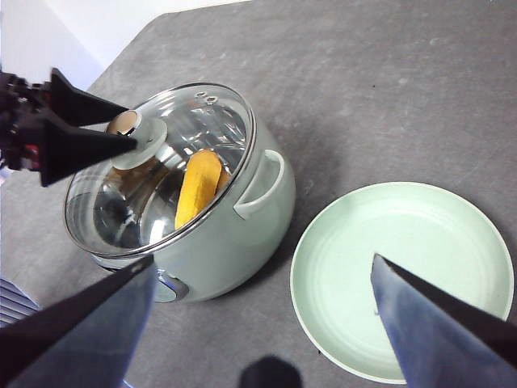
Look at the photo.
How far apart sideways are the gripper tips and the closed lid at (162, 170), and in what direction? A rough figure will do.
145 mm to the left.
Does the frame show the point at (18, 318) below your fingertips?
Yes.
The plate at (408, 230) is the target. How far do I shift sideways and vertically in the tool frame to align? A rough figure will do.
150 mm to the right; 103 mm down.
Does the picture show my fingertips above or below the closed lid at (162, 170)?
Below.
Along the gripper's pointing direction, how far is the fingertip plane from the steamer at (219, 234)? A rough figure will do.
Around 197 mm.
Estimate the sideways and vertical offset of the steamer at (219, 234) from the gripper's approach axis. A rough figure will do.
43 mm to the left; 92 mm down.
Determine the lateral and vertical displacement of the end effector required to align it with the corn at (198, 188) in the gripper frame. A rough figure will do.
80 mm to the left; 83 mm down.
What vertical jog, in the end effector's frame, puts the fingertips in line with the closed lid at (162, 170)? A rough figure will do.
86 mm down.
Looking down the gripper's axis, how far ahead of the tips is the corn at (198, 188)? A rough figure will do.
Around 298 mm.
